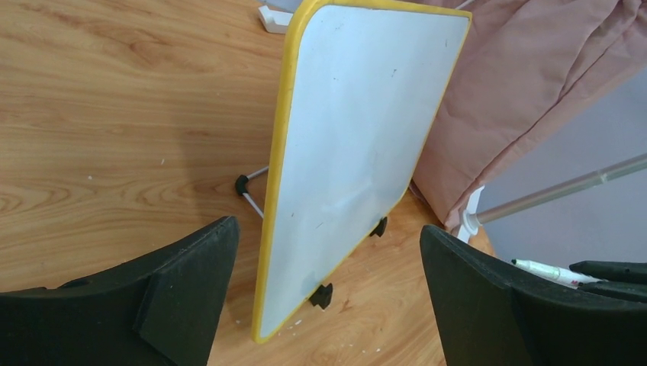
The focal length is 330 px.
The TCP must translate sideways to align with the whiteboard at <371, 49>, by 0.026m to the right.
From where the picture was taken, the marker at <569, 277> is about 0.220m away.
Relative to the end effector, the marker at <569, 277> falls on the right.
As far as I can tell, the whiteboard at <371, 49> is 0.213m from the camera.
